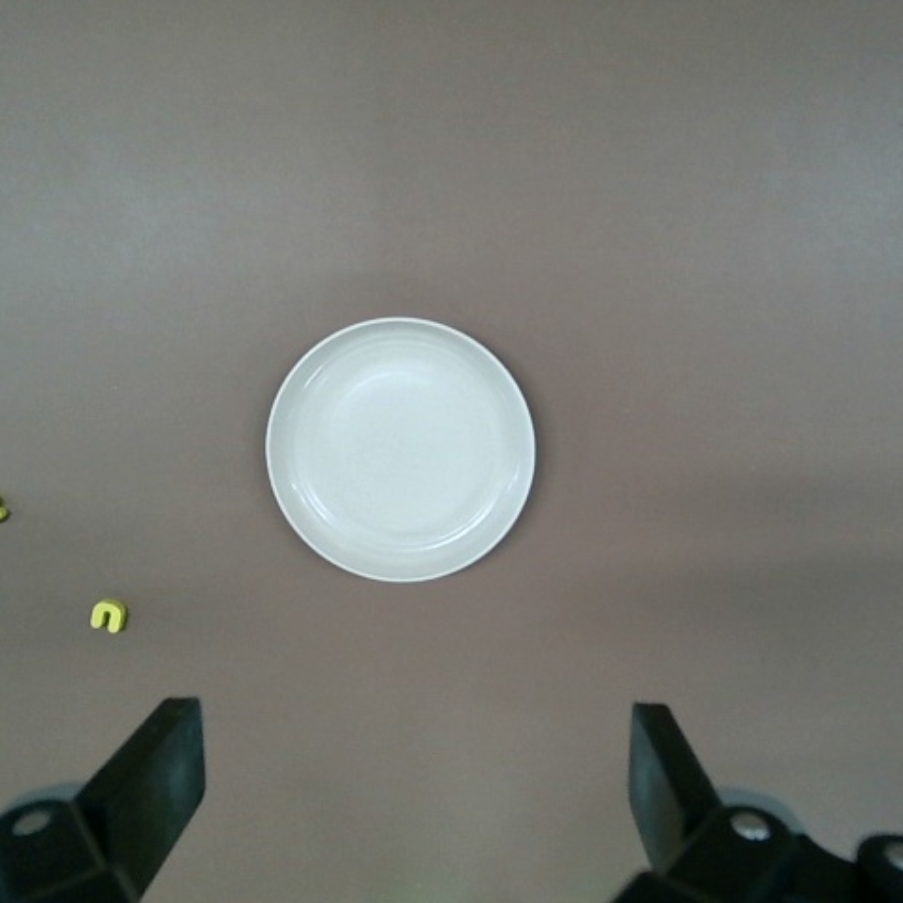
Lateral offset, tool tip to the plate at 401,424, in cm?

left by 3.8 centimeters

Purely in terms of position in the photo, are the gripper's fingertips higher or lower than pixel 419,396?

lower

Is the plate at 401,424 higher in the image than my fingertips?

yes

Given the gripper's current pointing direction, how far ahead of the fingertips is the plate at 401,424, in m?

0.395 meters

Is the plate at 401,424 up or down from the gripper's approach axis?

up

